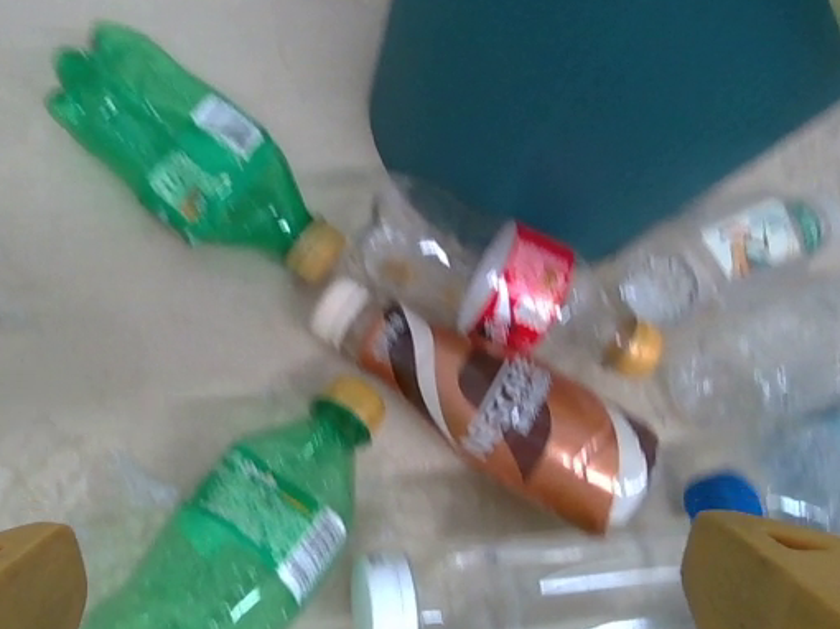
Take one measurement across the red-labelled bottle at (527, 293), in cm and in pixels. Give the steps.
True span ≈ 15.7 cm
Edges: (368, 227), (661, 350)
Apparent span = √((661 - 368)² + (350 - 227)²) = 318 px
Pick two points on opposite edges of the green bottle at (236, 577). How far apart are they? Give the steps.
True span ≈ 5.7 cm
Edges: (163, 528), (294, 617)
Apparent span = √((294 - 163)² + (617 - 528)²) = 158 px
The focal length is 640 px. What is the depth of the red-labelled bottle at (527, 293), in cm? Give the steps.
Distance = focal length × true span / apparent span = 640 × 15.7 / 318 = 31.6 cm
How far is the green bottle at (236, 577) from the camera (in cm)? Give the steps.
Distance = focal length × true span / apparent span = 640 × 5.7 / 158 = 23.1 cm
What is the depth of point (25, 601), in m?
0.082
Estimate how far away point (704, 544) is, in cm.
8.7
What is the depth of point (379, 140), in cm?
37.4
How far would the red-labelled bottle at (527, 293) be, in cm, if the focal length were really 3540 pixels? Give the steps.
Distance = focal length × true span / apparent span = 3540 × 15.7 / 318 = 174.8 cm
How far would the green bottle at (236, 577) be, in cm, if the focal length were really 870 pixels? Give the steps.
Distance = focal length × true span / apparent span = 870 × 5.7 / 158 = 31.4 cm
